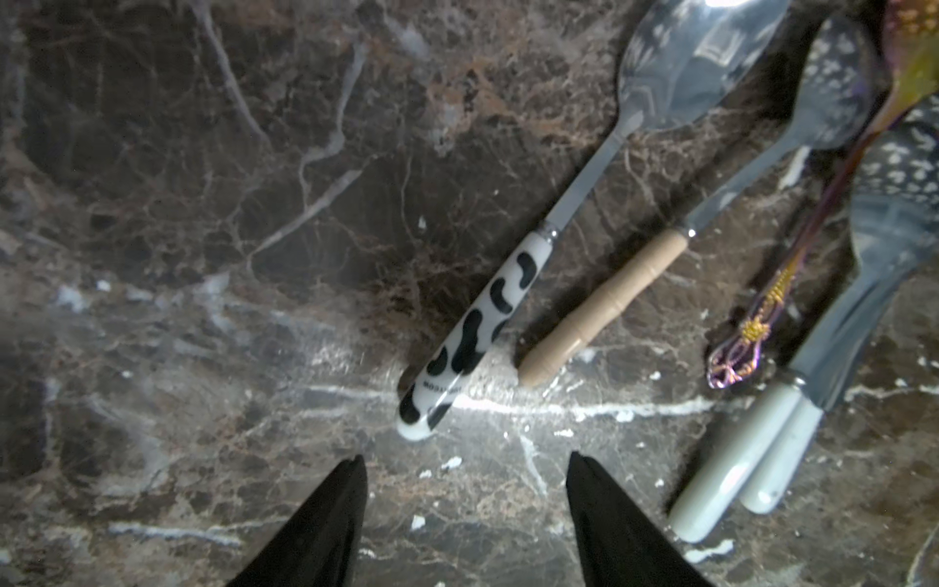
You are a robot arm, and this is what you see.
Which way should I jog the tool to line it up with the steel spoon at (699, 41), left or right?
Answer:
Right.
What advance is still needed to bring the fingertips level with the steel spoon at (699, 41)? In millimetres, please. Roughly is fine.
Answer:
63mm.
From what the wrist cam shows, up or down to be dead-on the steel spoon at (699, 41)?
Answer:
Up.
